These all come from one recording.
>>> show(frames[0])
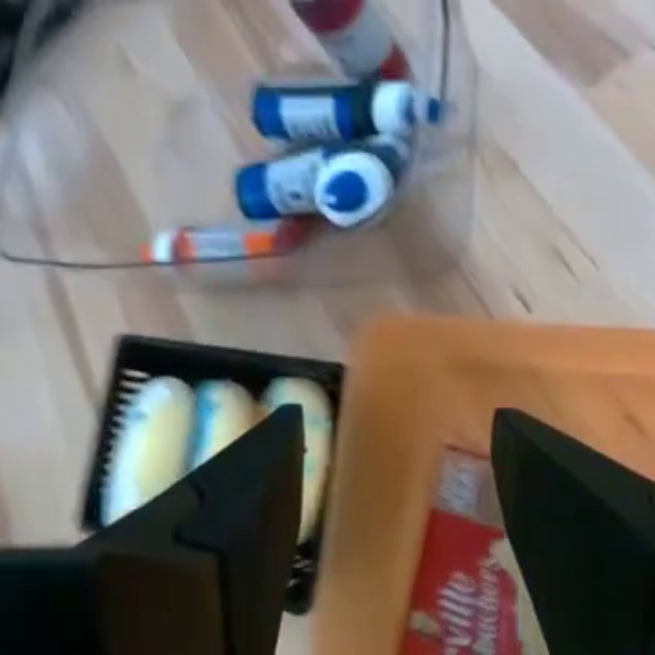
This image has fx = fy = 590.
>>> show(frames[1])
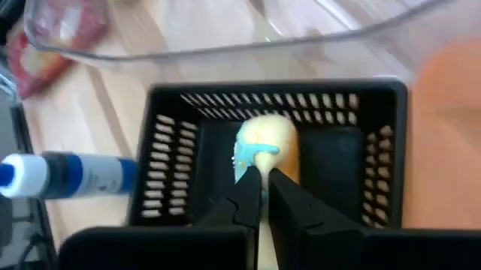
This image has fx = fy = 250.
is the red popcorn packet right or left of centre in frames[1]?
left

